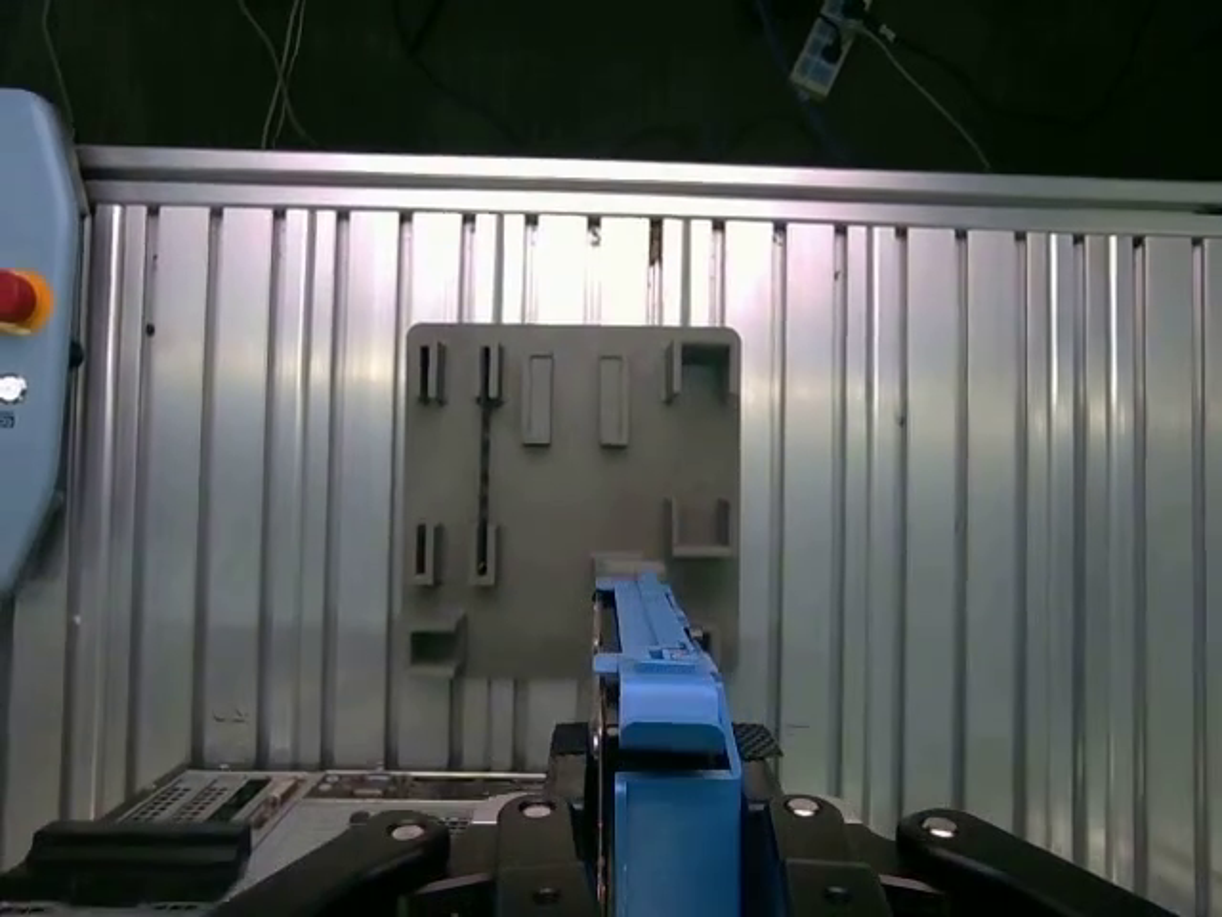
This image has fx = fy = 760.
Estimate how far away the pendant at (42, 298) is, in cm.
44.2
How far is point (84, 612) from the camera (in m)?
0.47
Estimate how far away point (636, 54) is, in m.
1.33
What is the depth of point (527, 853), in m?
0.10
